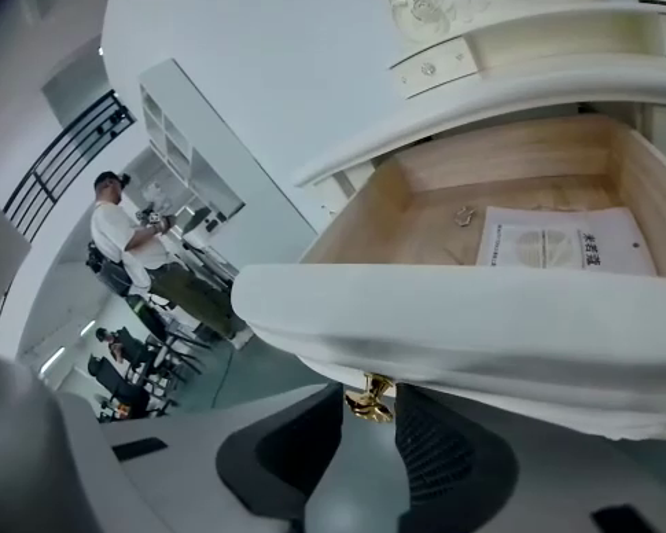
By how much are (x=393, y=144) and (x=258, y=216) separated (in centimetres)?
131.0

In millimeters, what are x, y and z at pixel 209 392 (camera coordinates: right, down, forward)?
(-1178, 1116, 1622)

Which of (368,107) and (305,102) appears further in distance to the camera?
(305,102)

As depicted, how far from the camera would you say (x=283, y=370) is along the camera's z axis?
1201mm

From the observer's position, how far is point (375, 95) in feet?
1.849

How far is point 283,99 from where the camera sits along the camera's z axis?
79.4cm

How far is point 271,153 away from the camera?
3.819ft

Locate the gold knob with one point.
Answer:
(371, 396)

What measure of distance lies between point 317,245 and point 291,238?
1.342m

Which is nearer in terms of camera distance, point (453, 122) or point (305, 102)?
point (453, 122)

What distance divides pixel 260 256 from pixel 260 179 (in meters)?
0.519

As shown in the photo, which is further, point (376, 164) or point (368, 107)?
point (368, 107)

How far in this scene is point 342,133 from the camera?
30.65 inches

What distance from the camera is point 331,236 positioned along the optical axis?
0.768ft

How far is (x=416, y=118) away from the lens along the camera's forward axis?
0.167 metres

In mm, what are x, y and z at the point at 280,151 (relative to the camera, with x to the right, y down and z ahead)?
(-308, -645, 1105)

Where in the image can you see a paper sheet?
[565,243]

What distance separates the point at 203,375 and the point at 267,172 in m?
2.072

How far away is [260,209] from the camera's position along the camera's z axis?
137.4cm
